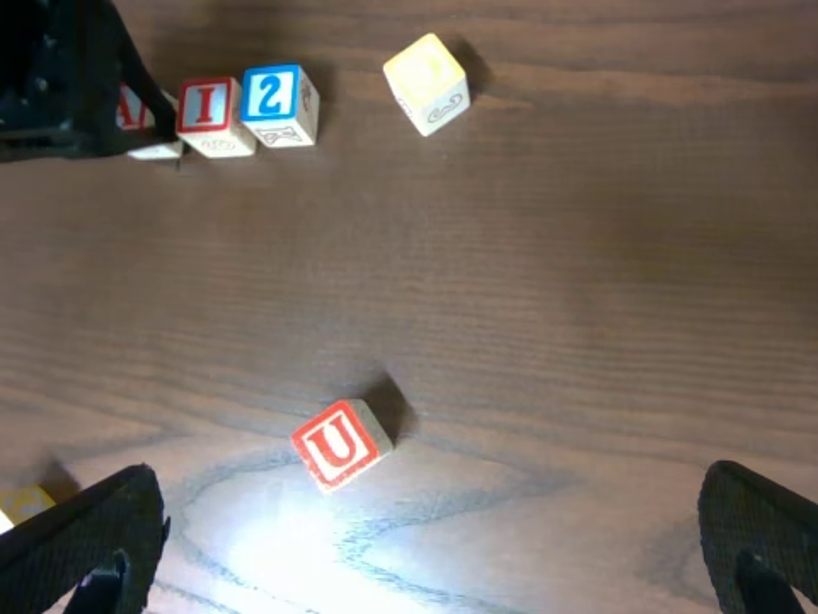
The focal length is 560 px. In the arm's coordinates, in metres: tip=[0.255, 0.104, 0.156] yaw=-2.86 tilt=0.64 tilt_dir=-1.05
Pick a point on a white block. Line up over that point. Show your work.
White block: pixel (282, 103)
Spot straight below the gripper: (486, 448)
Error right in the image: about -0.094 m
Error up in the image: about 0.164 m
Image right, in the arm's axes = (cos(yaw), sin(yaw)) = (cos(-2.86), sin(-2.86)) = (-0.961, -0.278)
Image up, in the arm's axes = (-sin(yaw), cos(yaw)) = (0.278, -0.961)
Move = error right * image right + error up * image up = -0.094 * (-0.961, -0.278) + 0.164 * (0.278, -0.961) = (0.136, -0.131) m
New position = tip + move = (0.255, 0.104) + (0.136, -0.131) = (0.391, -0.027) m
Length of the move = sqrt(0.136^2 + (-0.131)^2) = 0.189 m
Lined up to begin with (within 0.02 m)? 0.189 >= 0.02, so no
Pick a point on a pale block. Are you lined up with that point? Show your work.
Pale block: pixel (9, 509)
Spot straight below the gripper: (486, 448)
Error right in the image: about -0.231 m
Error up in the image: about -0.032 m
Image right, in the arm's axes = (cos(yaw), sin(yaw)) = (cos(-2.86), sin(-2.86)) = (-0.961, -0.278)
Image up, in the arm's axes = (-sin(yaw), cos(yaw)) = (0.278, -0.961)
Move = error right * image right + error up * image up = -0.231 * (-0.961, -0.278) + (-0.032) * (0.278, -0.961) = (0.213, 0.095) m
New position = tip + move = (0.255, 0.104) + (0.213, 0.095) = (0.468, 0.199) m
Length of the move = sqrt(0.213^2 + 0.095^2) = 0.233 m
Lined up (within 0.02 m)? 0.233 >= 0.02, so no
